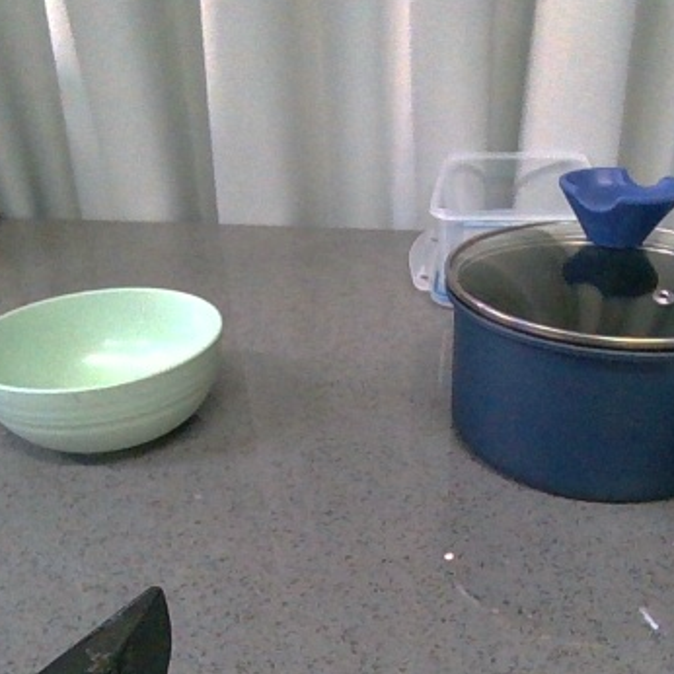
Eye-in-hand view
**Question:** Would the hand remain short of the bowl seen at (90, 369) following a 25 inches forward move along its axis? Return a boolean.
**Answer:** false

**Question:** Do I correct left or right to get aligned with the bowl?
**Answer:** left

